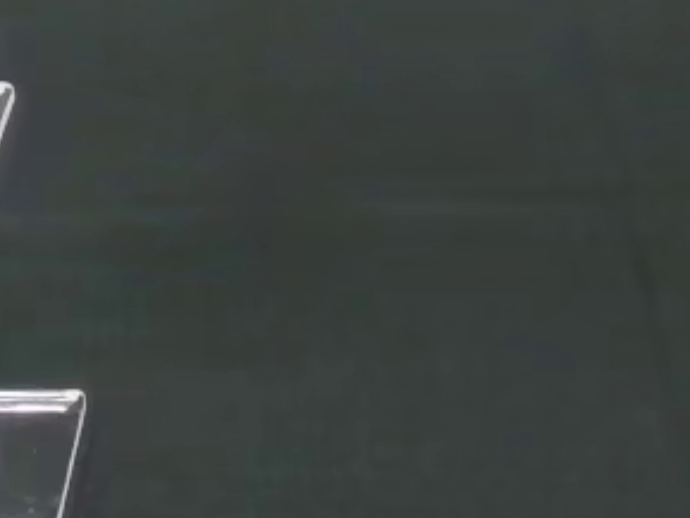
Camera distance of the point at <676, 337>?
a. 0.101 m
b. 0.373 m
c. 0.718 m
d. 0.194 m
c.
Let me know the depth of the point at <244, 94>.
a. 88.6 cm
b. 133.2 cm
a.
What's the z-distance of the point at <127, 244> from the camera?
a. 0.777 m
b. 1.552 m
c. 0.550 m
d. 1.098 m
a.
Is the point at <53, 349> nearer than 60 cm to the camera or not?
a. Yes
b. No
b.
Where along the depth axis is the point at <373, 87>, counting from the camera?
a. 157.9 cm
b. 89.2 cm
b.
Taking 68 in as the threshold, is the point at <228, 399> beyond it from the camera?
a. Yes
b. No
b.
